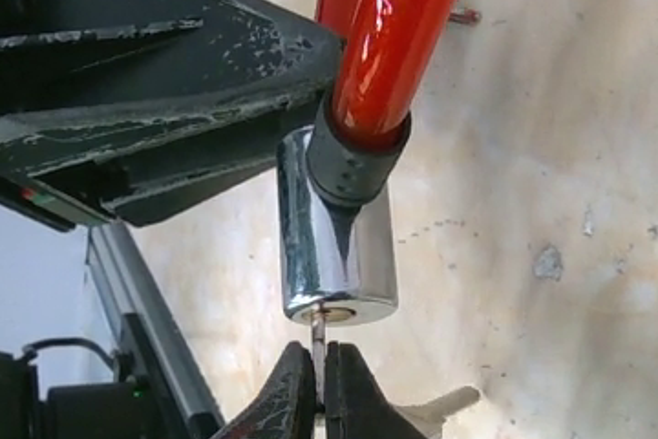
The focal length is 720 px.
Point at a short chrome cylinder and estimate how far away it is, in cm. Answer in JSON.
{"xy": [337, 249], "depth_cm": 13.9}
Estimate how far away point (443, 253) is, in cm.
19.7
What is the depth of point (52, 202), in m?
0.186
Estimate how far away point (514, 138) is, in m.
0.171
